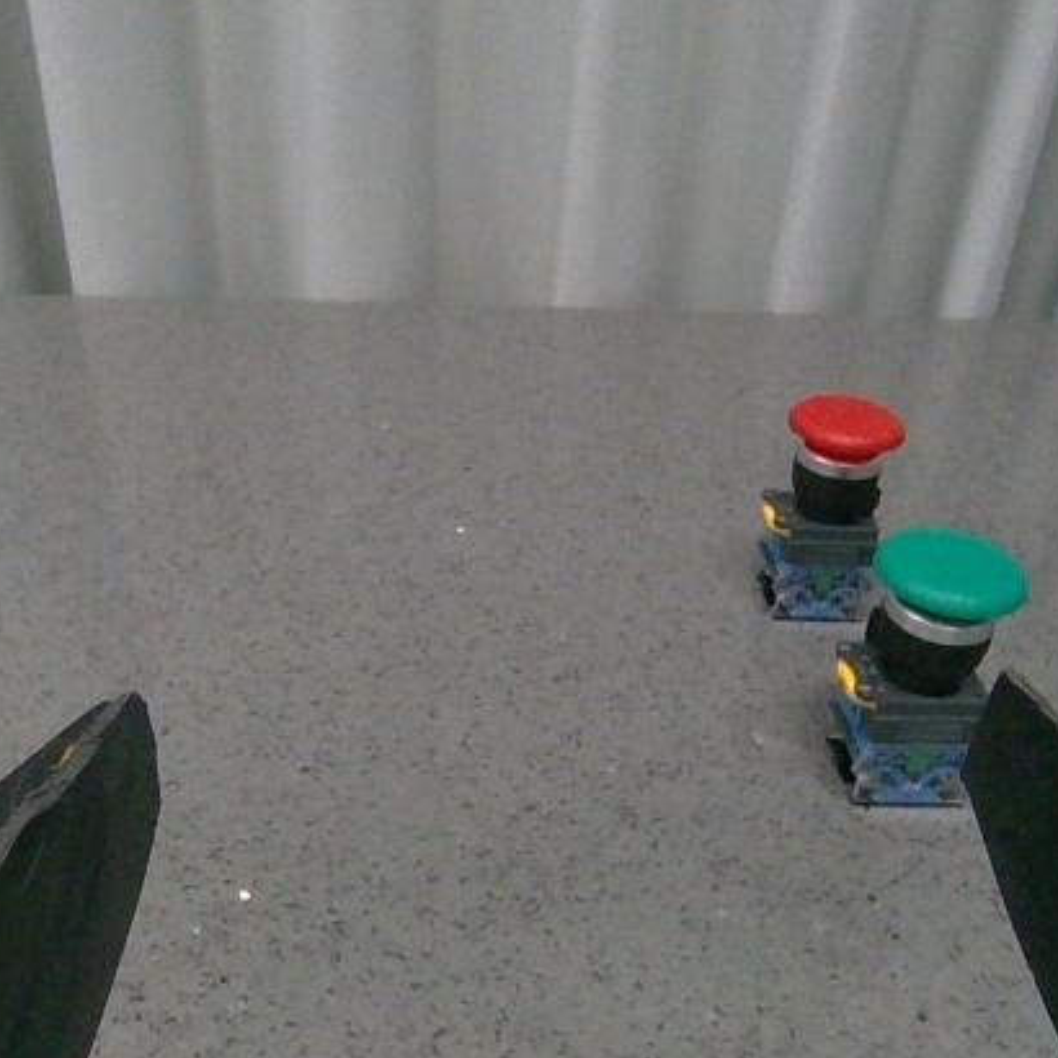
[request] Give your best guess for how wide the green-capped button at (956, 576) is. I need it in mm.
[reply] 35 mm.
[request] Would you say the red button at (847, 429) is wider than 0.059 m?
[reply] No.
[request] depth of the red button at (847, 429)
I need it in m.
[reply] 0.341 m.
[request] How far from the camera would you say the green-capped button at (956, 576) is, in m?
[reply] 0.266 m.
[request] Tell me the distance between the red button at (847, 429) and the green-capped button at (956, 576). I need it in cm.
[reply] 8.7 cm.
